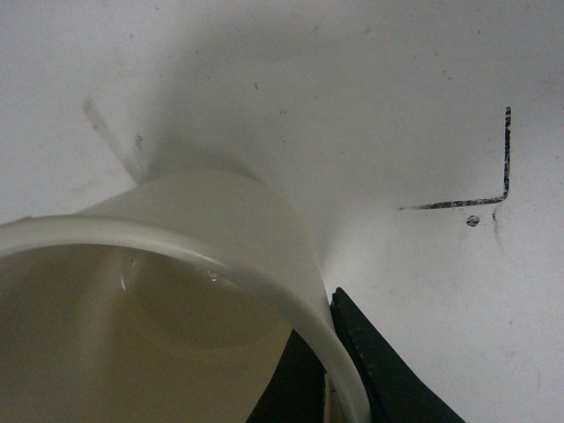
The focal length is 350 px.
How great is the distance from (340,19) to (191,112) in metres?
0.07

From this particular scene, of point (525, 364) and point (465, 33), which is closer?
point (465, 33)

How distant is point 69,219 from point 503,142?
148 millimetres

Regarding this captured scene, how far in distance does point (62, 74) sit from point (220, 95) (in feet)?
0.23

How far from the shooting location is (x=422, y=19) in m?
0.13

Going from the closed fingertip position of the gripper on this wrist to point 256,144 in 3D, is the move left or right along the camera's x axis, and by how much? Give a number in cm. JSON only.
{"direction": "left", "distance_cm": 1.8}

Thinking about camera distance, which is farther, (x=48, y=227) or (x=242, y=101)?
(x=242, y=101)

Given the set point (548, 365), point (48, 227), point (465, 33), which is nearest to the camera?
point (48, 227)

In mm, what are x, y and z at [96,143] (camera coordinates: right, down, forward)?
(-81, -32, 152)

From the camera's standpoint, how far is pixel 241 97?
0.464 feet

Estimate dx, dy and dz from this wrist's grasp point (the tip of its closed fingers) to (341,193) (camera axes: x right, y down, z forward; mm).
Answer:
(17, -32, 46)

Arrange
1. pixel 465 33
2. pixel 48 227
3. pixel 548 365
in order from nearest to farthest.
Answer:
pixel 48 227, pixel 465 33, pixel 548 365

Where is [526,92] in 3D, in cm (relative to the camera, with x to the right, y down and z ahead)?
(9.2, -4.7, 13.2)

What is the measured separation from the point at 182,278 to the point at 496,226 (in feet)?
0.43

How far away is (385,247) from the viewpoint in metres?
0.15

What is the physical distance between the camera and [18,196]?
162mm

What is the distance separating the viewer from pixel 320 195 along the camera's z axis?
0.15m

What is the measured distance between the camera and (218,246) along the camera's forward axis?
6.1 centimetres

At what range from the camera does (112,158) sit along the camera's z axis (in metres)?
0.15

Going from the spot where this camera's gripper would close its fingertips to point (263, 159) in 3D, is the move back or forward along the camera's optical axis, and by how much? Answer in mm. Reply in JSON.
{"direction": "forward", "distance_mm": 45}

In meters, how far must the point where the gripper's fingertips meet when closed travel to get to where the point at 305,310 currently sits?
0.04

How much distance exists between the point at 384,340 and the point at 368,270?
7.8 centimetres

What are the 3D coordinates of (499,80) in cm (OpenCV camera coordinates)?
(8.2, -5.1, 13.2)

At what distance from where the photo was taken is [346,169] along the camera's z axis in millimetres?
144

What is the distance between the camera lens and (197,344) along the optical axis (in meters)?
0.15

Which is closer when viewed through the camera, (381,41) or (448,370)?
(381,41)

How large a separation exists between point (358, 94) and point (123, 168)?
10.4 cm
